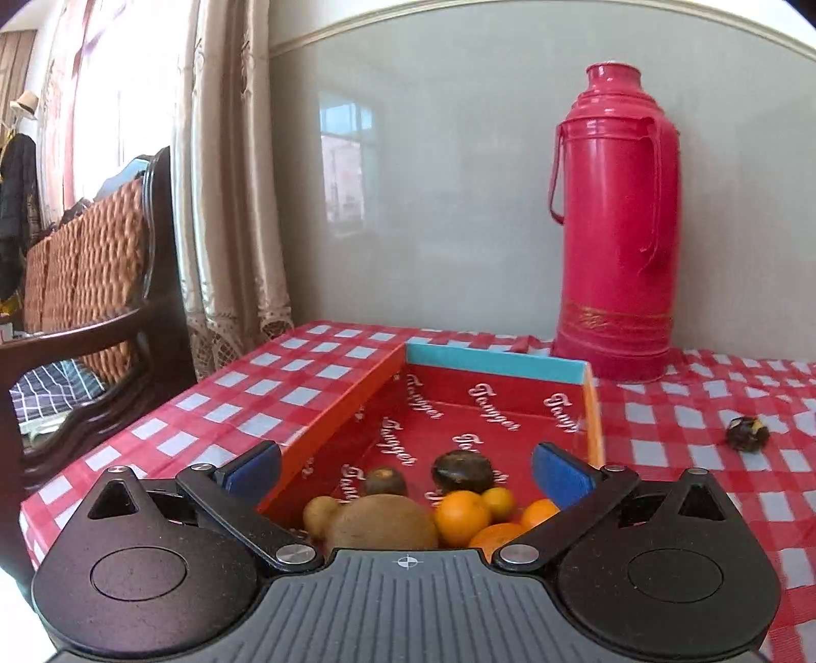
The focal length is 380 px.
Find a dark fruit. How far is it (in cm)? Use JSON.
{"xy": [457, 470], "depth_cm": 22.9}
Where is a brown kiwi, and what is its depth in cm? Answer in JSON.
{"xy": [372, 521], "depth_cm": 17.4}
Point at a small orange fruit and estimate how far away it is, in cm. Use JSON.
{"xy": [460, 516], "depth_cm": 18.2}
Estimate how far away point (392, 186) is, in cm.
56.6
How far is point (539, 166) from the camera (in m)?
0.47
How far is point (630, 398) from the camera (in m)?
0.34
